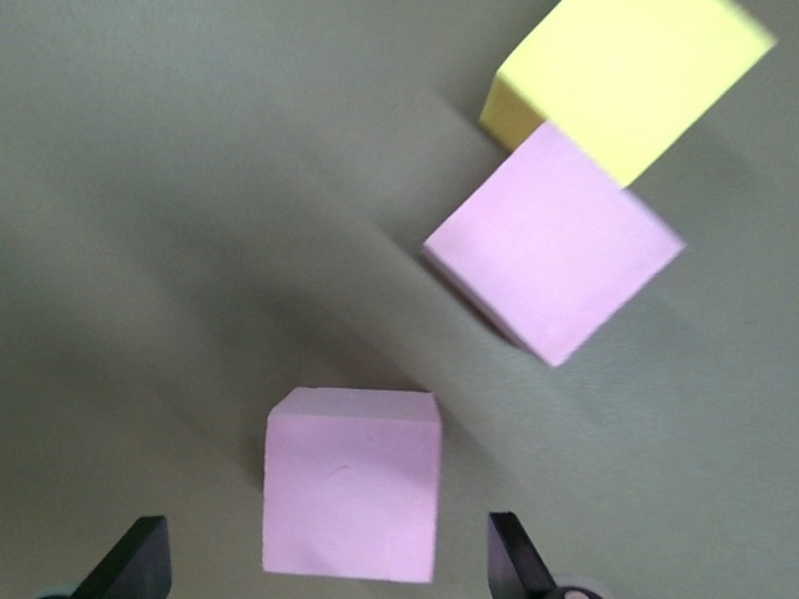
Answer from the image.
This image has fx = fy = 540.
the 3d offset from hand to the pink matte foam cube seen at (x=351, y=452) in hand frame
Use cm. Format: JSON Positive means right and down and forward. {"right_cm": 0.6, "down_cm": -1.0, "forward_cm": 3.2}
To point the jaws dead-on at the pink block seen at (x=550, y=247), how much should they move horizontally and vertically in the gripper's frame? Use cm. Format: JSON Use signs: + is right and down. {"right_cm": 7.4, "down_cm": -8.4}
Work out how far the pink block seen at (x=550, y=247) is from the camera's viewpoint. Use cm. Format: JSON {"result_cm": 18.4}
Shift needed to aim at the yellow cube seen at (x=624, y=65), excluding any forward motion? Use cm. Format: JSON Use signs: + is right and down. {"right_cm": 9.7, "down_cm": -14.3}
